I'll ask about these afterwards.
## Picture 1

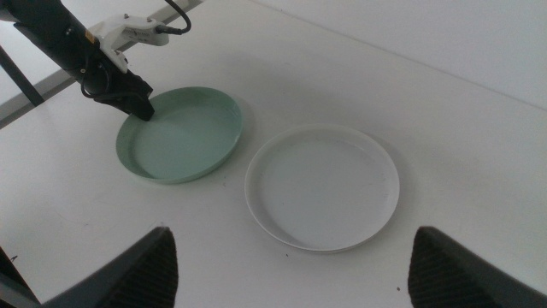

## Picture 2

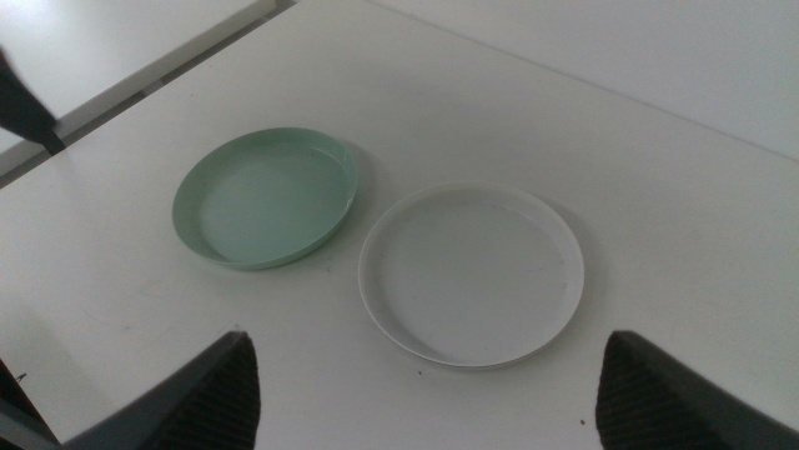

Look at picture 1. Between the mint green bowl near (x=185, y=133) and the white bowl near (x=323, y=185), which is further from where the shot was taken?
the mint green bowl

